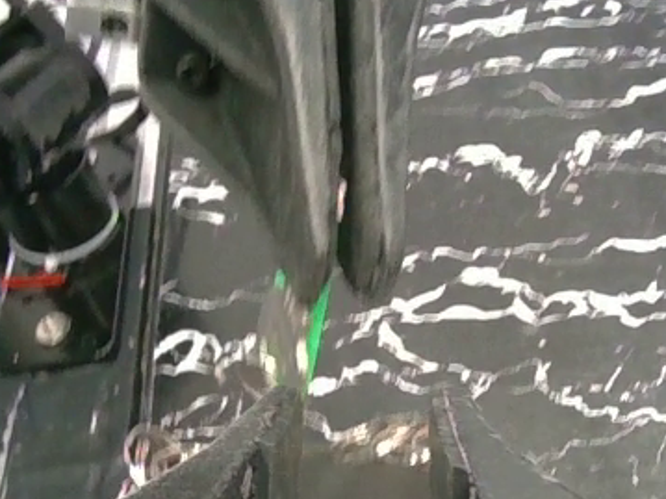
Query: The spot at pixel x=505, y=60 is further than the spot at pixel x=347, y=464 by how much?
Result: 212 millimetres
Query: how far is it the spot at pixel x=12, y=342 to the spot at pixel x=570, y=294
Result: 313 millimetres
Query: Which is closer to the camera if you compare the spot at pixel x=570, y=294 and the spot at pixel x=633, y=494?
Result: the spot at pixel x=633, y=494
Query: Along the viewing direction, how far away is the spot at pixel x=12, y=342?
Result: 464 millimetres
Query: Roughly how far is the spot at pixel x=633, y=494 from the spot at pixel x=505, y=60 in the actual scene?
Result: 350 millimetres
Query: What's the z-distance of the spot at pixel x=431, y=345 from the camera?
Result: 424 millimetres
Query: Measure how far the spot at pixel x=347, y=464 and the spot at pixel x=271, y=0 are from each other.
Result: 286 millimetres
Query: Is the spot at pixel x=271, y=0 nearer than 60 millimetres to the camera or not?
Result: no
